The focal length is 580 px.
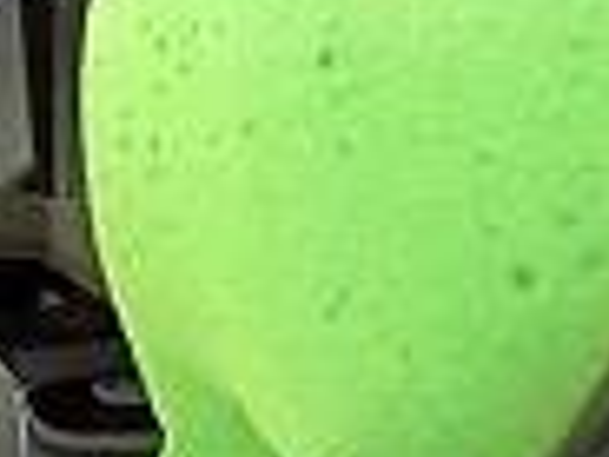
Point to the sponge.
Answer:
(420, 188)

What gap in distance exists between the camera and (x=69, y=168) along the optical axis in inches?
20.12

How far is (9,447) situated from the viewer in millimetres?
473

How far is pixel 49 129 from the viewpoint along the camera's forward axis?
51.5 cm

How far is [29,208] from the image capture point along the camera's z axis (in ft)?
0.822

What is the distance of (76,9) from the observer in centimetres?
53.9

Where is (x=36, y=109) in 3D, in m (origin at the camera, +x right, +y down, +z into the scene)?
(-0.242, -0.108, 0.505)

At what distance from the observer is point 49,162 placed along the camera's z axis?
0.510 m

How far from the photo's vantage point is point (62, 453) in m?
0.455

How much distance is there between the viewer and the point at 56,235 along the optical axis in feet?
0.842
